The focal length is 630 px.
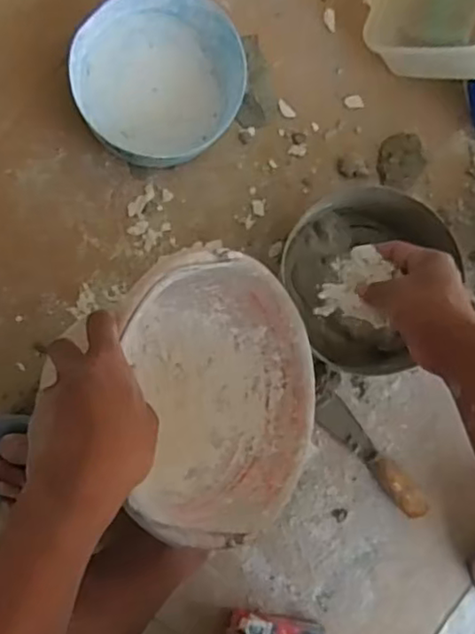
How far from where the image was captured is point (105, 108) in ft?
2.19

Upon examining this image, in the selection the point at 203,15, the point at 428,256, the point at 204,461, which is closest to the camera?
the point at 428,256

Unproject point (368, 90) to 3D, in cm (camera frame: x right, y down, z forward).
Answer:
(14.2, -24.4, 73.4)

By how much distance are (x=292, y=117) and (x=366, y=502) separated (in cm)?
43.0

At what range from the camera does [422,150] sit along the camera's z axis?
744 mm

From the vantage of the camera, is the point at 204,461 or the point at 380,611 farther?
the point at 380,611

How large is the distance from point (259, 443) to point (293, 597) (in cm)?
19.9

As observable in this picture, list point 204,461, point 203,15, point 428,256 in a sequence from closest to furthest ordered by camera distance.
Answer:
point 428,256 → point 204,461 → point 203,15

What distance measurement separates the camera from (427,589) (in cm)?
69.8

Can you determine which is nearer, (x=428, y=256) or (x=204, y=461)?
(x=428, y=256)

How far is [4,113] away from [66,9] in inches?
4.84

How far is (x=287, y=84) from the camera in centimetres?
71.9

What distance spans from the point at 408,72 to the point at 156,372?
0.41 metres

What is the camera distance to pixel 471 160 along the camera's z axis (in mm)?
749

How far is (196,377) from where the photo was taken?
663mm

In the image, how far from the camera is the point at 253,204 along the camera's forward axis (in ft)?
2.30

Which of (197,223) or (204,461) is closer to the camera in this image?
(204,461)

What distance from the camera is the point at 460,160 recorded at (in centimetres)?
74.9

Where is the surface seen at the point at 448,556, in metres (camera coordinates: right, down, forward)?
(0.236, 0.269, 0.700)

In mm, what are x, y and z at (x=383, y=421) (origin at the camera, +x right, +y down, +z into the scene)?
(161, 119, 706)

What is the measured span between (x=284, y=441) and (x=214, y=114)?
357 mm

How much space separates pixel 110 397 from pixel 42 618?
0.409ft

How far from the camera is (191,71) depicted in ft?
2.27
